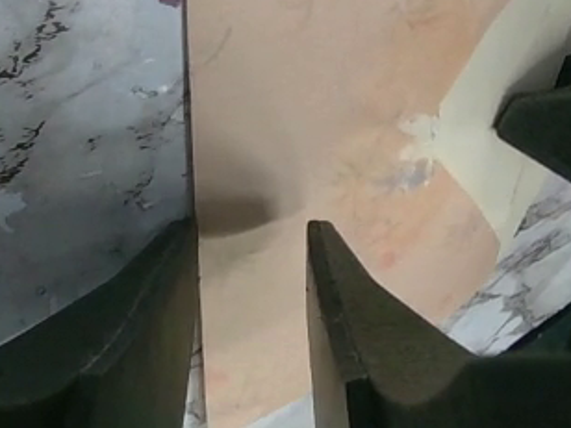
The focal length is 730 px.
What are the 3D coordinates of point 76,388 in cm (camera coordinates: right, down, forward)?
(-1.9, 1.6, 6.8)

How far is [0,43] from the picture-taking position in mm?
104

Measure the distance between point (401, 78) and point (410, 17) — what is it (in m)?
0.01

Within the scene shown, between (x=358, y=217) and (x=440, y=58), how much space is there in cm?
4.5

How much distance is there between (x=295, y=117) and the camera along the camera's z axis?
0.15 m

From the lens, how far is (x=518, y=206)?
24.2 centimetres

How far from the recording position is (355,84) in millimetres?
155

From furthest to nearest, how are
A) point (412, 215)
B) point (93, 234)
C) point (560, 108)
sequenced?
1. point (412, 215)
2. point (560, 108)
3. point (93, 234)

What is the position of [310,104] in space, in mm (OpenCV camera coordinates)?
(5, -23, 151)

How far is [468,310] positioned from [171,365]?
0.18 meters

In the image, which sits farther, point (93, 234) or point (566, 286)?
point (566, 286)

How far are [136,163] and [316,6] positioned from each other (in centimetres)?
4.5

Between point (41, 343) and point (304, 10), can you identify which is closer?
point (41, 343)

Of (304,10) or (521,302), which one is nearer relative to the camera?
(304,10)

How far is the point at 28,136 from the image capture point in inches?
4.57

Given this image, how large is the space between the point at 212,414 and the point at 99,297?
0.11 m

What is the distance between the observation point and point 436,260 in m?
0.23

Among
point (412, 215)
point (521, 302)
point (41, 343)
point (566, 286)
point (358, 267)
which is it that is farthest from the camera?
point (566, 286)

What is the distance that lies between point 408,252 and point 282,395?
0.183 feet

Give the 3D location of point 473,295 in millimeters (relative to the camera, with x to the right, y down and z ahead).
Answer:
(68, 29, 267)

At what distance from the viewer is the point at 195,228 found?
14.6cm

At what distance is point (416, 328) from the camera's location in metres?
0.09

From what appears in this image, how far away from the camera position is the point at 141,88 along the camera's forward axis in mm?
124
